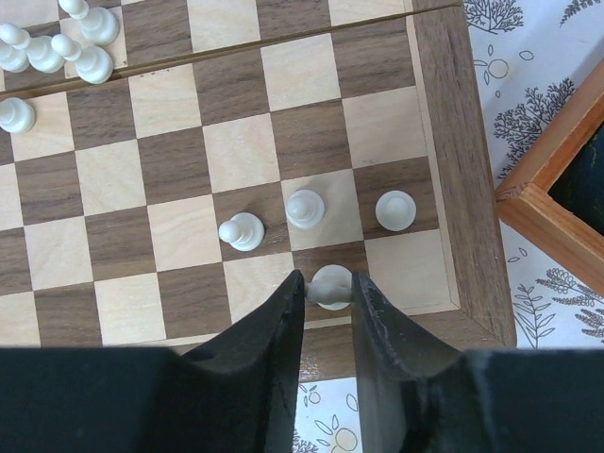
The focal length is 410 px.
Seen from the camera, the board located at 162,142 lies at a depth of 18.4 cm.
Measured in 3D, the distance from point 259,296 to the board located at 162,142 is 8.0 cm.
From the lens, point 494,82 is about 18.3 cm away.
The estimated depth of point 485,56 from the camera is 18.4 cm.
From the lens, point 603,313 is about 17.1 cm away.
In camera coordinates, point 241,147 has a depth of 17.7 cm.
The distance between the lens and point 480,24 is 18.4 cm.
